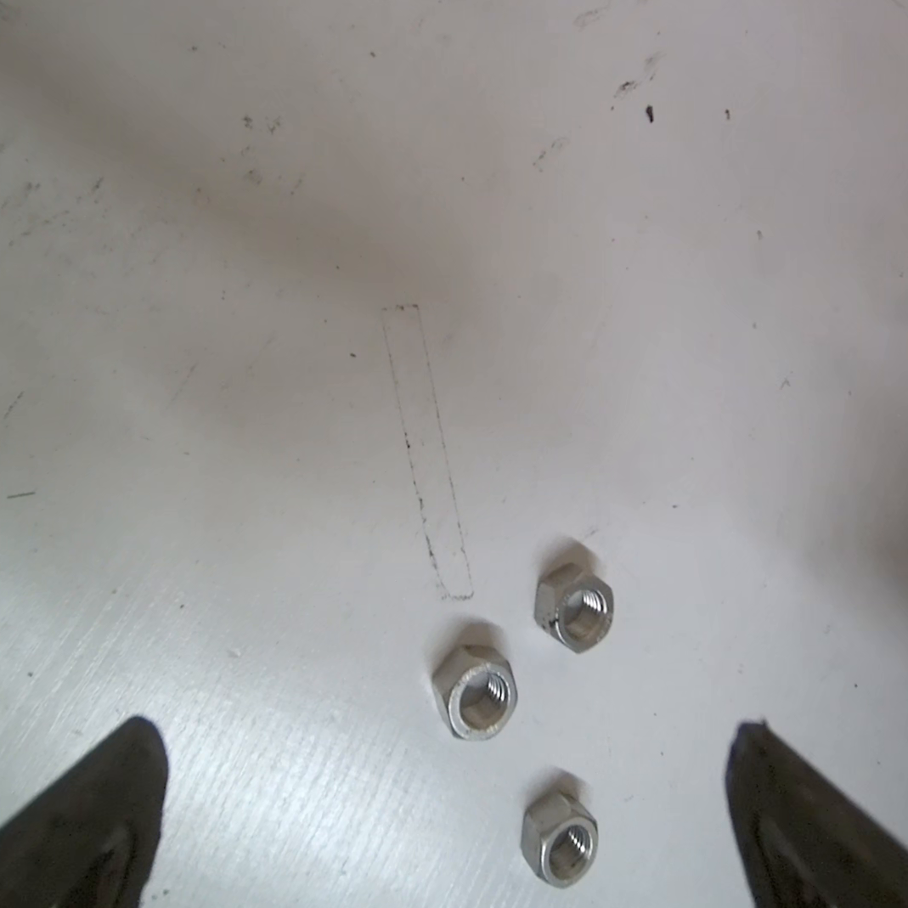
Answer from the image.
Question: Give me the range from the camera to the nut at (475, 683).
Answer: ~7.2 in

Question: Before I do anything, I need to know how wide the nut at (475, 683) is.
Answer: ~1.0 in

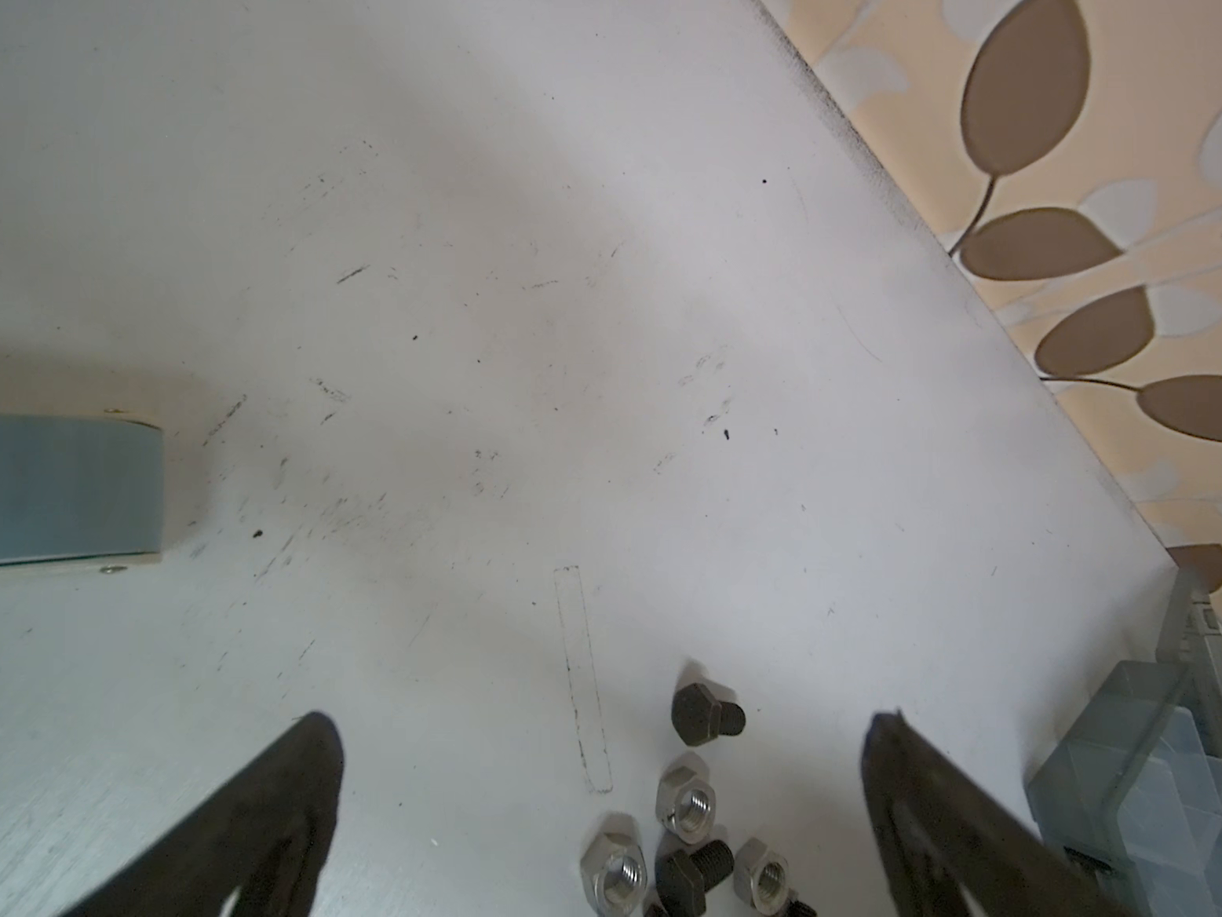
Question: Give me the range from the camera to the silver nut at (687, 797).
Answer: ~9.2 in

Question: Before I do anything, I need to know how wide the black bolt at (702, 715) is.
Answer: ~1.2 in

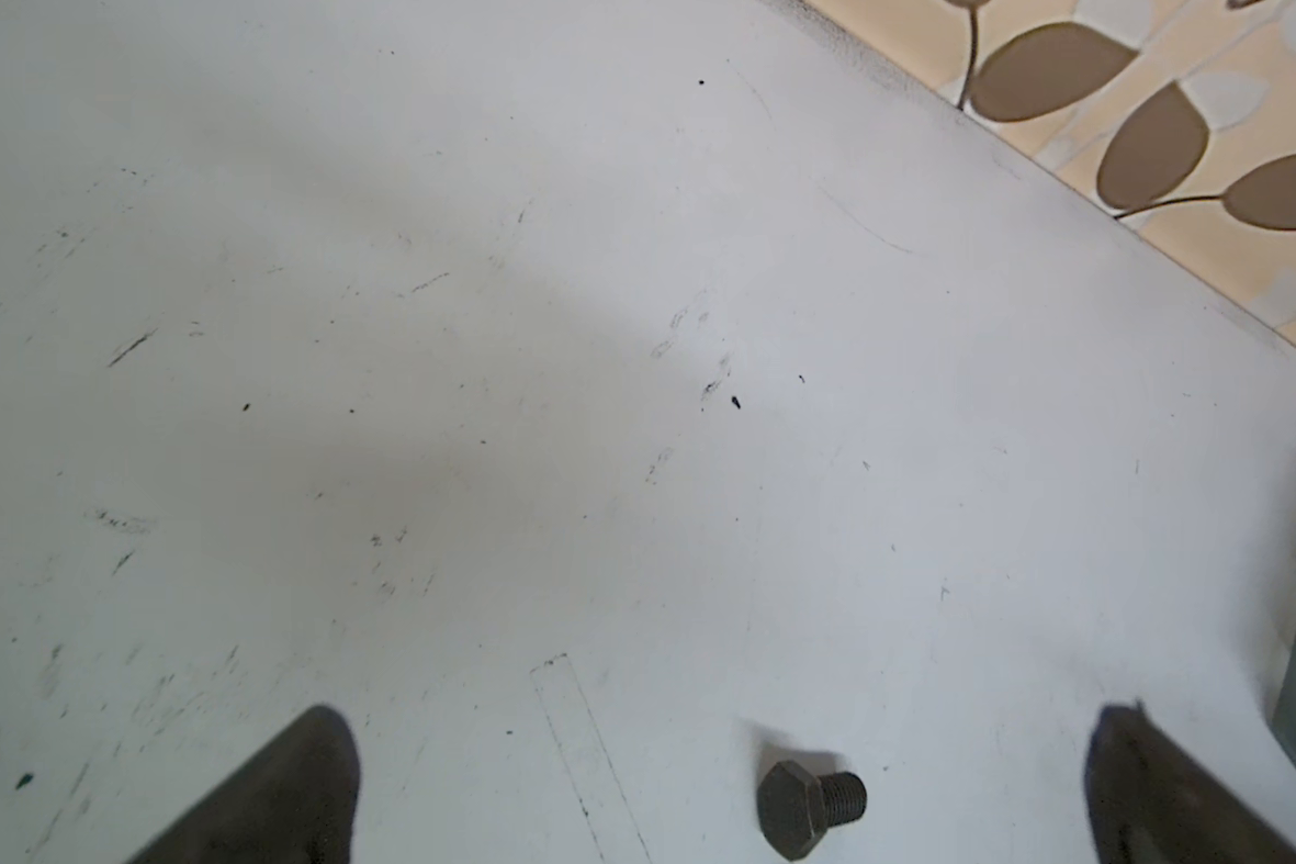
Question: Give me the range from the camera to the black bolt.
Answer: ~8.7 in

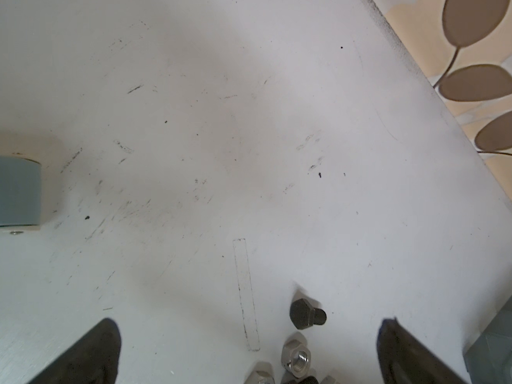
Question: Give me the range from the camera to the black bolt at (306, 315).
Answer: ~9.1 in

